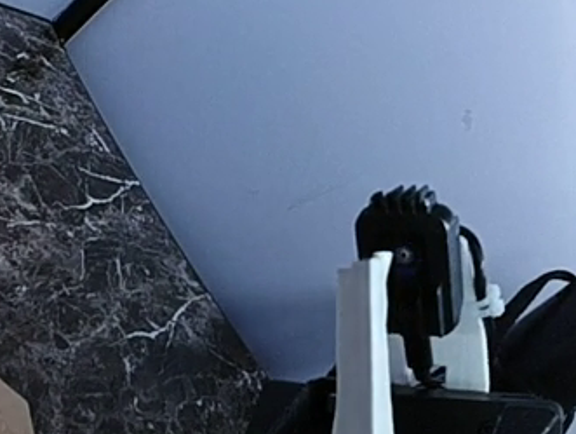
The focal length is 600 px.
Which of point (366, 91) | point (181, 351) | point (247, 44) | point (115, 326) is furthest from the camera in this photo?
point (247, 44)

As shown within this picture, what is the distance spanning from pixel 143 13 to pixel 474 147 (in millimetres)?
534

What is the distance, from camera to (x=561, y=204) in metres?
0.69

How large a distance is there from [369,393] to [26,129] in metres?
0.62

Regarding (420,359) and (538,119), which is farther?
(538,119)

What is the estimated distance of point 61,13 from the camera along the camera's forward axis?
2.890 feet

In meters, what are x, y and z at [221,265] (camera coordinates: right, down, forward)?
(-0.093, 0.069, 0.839)

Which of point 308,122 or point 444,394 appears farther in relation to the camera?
point 308,122

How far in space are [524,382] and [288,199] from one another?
558mm

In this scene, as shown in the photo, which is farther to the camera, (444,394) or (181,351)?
(181,351)

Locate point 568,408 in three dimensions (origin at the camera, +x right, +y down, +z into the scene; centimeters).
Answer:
(13.6, 9.7, 26.3)

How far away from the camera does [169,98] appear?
0.86m

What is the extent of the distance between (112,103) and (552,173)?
64.7 centimetres

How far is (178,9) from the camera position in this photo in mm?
849

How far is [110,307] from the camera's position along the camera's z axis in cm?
57.7

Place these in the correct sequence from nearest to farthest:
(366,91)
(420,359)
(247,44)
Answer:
(420,359), (366,91), (247,44)

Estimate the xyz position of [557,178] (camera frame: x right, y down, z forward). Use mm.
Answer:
(333, -45, 687)

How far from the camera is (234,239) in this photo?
83.2cm

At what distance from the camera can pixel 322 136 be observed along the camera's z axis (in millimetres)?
784

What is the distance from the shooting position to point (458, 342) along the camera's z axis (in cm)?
23.2

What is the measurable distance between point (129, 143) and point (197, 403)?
1.446 feet

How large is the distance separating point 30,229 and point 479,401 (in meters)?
0.47

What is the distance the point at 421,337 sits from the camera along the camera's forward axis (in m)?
0.22
